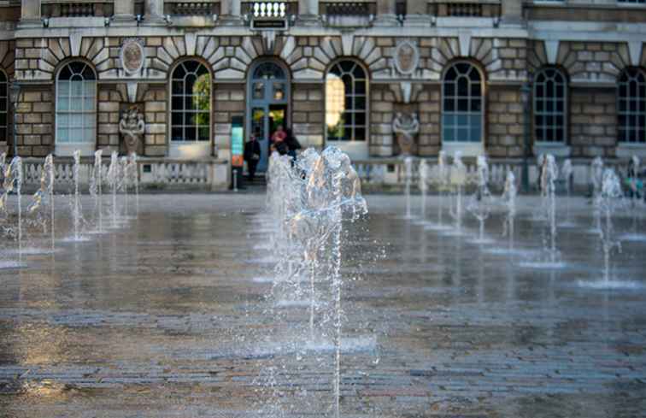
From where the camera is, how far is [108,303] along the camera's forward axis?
39.4ft

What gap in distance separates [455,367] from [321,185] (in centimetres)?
208

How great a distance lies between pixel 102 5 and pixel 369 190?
11058 millimetres

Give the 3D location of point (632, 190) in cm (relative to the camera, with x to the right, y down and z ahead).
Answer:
(891, -54, 3406)

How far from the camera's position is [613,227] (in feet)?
82.1

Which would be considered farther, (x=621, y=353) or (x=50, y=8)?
(x=50, y=8)

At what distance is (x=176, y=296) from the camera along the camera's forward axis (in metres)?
12.6

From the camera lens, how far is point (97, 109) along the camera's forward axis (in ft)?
130

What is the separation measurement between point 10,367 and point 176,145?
3140cm

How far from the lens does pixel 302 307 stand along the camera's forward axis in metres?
11.9

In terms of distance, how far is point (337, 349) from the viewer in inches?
315

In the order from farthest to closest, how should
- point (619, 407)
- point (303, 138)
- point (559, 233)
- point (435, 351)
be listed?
point (303, 138), point (559, 233), point (435, 351), point (619, 407)

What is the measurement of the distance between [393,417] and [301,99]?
106 feet

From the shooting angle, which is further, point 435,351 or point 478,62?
point 478,62

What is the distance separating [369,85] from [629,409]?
32243 millimetres

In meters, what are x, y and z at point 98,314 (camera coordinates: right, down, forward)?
(-2.12, 0.99, 11.20)

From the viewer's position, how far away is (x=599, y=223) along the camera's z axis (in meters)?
25.6

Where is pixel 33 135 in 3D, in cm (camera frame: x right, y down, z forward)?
(-979, -249, 4006)

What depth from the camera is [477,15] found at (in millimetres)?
39625

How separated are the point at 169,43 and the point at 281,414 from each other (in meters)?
33.0

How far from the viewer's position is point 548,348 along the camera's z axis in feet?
31.9

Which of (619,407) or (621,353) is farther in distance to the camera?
(621,353)

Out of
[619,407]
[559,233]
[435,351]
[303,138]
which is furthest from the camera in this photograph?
[303,138]
